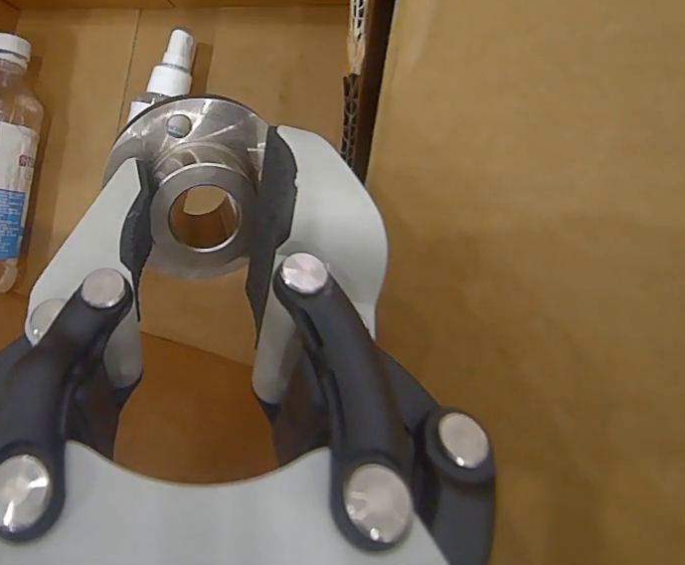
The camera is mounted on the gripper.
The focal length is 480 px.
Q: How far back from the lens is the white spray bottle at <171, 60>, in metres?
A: Looks like 0.263 metres.
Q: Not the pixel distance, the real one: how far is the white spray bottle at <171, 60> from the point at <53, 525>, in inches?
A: Approximately 10.7 inches.
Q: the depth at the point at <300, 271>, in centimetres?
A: The camera is 8.9 centimetres from the point at <300, 271>.
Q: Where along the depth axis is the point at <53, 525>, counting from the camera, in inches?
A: It's 2.2 inches away.
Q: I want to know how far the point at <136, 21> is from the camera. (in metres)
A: The camera is 0.284 metres from the point at <136, 21>.
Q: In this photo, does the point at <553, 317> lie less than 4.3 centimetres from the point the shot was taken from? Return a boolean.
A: False
